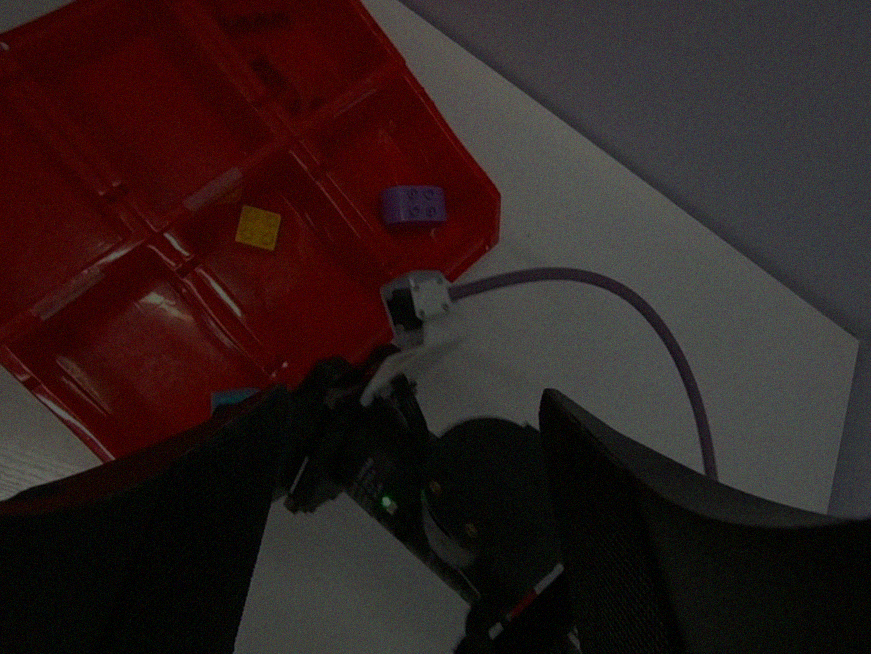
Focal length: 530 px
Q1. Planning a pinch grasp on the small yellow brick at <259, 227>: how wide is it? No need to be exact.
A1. 32 millimetres

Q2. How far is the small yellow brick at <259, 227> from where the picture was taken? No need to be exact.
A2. 437 millimetres

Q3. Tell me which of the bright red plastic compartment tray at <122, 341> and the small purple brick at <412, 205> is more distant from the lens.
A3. the small purple brick

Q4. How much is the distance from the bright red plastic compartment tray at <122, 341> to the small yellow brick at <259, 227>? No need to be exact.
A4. 138 millimetres

